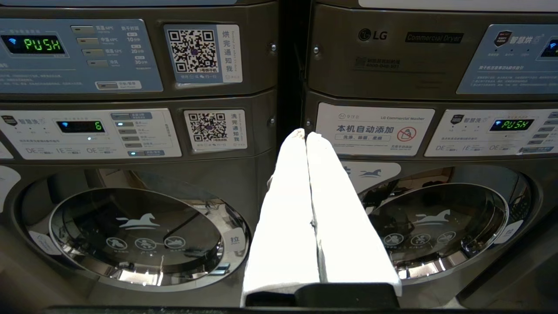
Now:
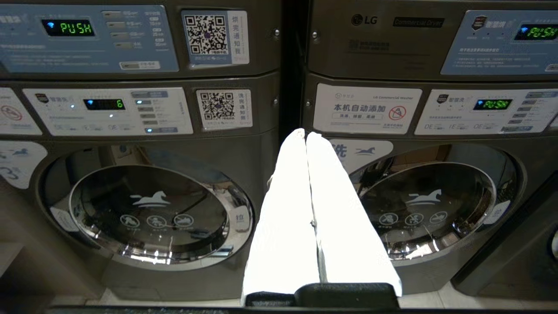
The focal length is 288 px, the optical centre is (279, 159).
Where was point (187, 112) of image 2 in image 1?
[174, 134]
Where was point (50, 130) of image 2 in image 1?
[22, 153]
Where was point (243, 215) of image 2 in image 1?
[238, 237]
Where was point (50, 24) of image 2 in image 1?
[12, 40]
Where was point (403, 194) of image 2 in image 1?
[409, 214]
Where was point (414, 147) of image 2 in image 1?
[423, 168]
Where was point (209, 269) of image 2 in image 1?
[204, 289]
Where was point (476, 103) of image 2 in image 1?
[493, 123]
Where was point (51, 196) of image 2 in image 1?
[30, 219]
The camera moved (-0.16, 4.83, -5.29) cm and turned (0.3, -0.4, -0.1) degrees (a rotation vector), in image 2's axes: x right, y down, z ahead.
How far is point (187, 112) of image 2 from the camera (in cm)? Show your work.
Match in image 1: (174, 134)
Lens distortion: small
Corrected for the turn = (174, 134) rotated by (-0.3, 0.4, 0.1) degrees = (176, 135)
Parallax in y = 135 − 112 = 23 px
Pixels from centre = 135 − 159 = -24 px
Depth = (focal length × move down − pixels from centre × move ahead) ÷ parallax = (288 × 4.83 − (-24) × (-5.29)) ÷ 23 = (1391.04 − 126.96) ÷ 23 = 1264.08 ÷ 23 = 55.0 cm
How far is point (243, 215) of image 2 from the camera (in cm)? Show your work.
Match in image 1: (238, 237)
Lens distortion: small
Corrected for the turn = (238, 237) rotated by (-0.3, 0.4, 0.1) degrees = (240, 238)
Parallax in y = 238 − 215 = 23 px
Pixels from centre = 238 − 159 = 79 px
Depth = (focal length × move down − pixels from centre × move ahead) ÷ parallax = (288 × 4.83 − 79 × (-5.29)) ÷ 23 = (1391.04 − (-417.91)) ÷ 23 = 1808.95 ÷ 23 = 78.7 cm
